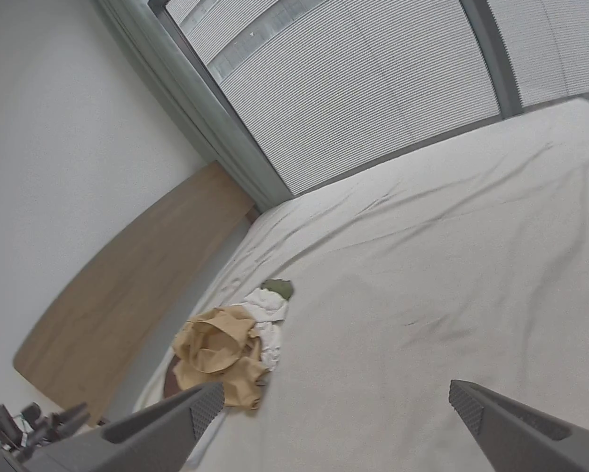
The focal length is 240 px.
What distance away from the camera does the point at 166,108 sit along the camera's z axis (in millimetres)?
1419

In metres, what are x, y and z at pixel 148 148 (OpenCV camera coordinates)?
(-0.841, -0.505, 1.294)

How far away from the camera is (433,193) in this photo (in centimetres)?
67.4

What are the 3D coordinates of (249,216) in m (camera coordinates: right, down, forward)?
(-0.311, -0.134, 1.682)

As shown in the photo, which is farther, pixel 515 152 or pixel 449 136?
pixel 449 136

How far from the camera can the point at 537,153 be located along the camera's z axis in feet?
1.642

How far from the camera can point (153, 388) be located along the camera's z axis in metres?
0.756

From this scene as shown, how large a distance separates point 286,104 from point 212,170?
0.596m

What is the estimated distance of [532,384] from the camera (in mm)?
182

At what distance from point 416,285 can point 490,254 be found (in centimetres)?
16.8

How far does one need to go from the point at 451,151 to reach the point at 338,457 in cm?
105.3

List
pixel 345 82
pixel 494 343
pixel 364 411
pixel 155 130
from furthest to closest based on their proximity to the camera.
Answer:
pixel 155 130, pixel 345 82, pixel 364 411, pixel 494 343

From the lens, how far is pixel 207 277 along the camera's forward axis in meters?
1.300

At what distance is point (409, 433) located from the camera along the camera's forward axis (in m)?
0.248

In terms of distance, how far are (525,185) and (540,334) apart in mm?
431

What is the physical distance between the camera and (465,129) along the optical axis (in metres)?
0.992

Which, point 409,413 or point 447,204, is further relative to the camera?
point 447,204

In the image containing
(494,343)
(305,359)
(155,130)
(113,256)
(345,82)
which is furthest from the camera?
(155,130)

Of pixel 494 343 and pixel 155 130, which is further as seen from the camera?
pixel 155 130

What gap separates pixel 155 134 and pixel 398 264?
1.516 m

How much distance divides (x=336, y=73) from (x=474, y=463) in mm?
1465

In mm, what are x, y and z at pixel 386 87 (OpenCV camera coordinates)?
(427, -749, 1067)

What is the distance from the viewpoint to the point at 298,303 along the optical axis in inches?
26.10
